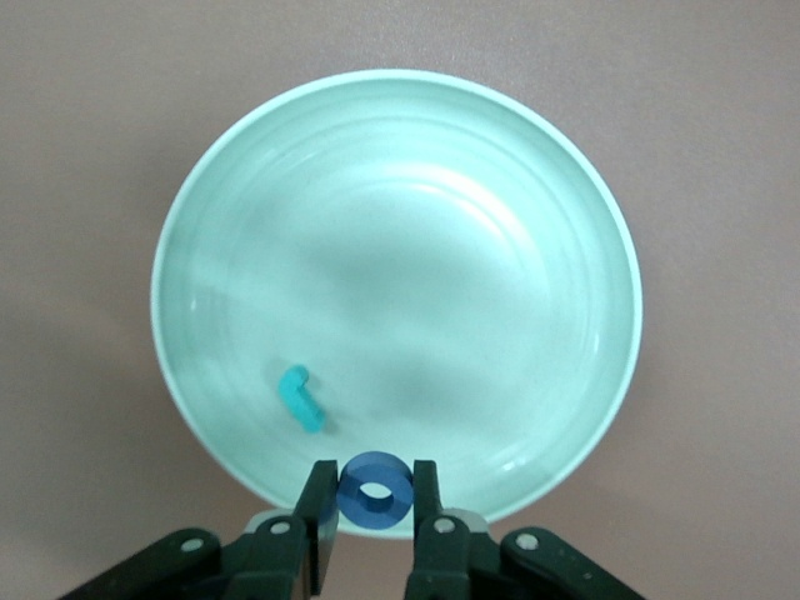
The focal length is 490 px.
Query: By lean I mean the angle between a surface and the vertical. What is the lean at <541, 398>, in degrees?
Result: 68
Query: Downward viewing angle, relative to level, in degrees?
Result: 74
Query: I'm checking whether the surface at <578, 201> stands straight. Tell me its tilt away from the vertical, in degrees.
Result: 58
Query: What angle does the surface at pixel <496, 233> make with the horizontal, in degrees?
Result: 4
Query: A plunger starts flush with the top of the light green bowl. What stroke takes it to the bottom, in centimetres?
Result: 2.0
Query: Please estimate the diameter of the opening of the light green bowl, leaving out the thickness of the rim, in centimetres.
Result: 19.0
